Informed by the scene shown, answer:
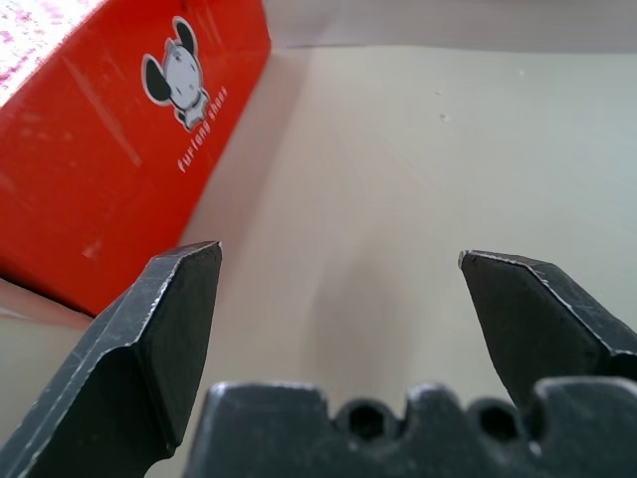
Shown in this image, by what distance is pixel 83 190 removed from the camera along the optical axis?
0.125 metres

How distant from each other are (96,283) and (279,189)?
3.37 inches

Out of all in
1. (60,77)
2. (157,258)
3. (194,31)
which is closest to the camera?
(157,258)

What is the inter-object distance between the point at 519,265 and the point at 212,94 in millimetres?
158

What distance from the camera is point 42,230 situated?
0.113 m

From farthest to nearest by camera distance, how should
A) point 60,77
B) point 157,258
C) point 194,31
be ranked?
point 194,31 > point 60,77 > point 157,258

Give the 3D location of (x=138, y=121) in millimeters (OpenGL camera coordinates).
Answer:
(-64, 43, -145)

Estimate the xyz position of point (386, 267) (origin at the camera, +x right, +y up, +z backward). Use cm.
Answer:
(2.8, -1.1, -15.0)

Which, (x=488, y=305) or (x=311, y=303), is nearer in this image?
(x=488, y=305)

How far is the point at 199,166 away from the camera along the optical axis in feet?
0.600

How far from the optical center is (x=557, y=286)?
0.070m

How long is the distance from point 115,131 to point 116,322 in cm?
9.6

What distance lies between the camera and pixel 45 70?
10.8cm

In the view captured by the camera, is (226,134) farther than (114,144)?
Yes

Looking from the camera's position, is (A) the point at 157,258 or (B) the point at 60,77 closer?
(A) the point at 157,258

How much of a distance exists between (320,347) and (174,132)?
0.105 meters

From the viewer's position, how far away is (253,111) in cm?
21.9

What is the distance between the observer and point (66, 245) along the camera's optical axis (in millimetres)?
122

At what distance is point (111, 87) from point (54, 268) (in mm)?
62

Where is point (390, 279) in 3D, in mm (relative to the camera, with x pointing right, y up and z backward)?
(29, -15, -146)

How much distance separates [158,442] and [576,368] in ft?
0.231

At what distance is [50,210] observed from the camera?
0.376 ft

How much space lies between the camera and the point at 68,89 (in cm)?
11.5
